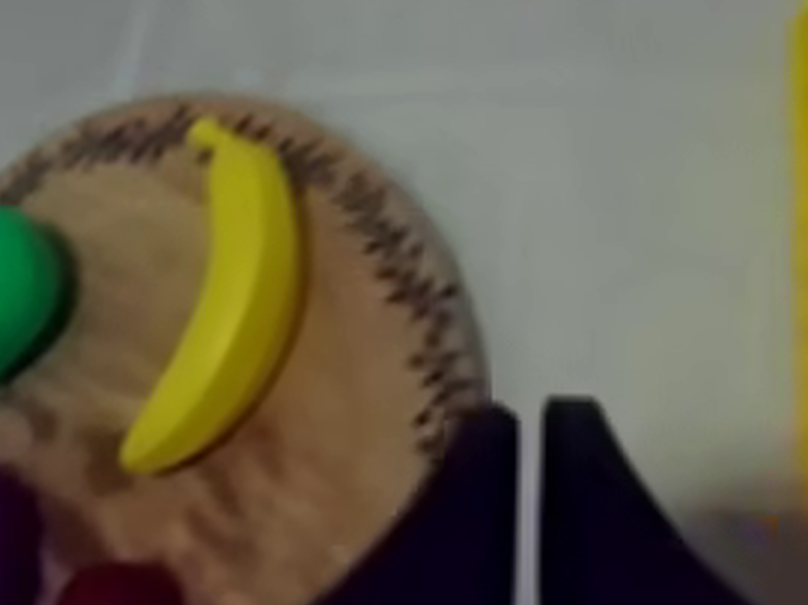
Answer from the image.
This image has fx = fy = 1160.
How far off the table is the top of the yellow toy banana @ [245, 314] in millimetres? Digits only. 43
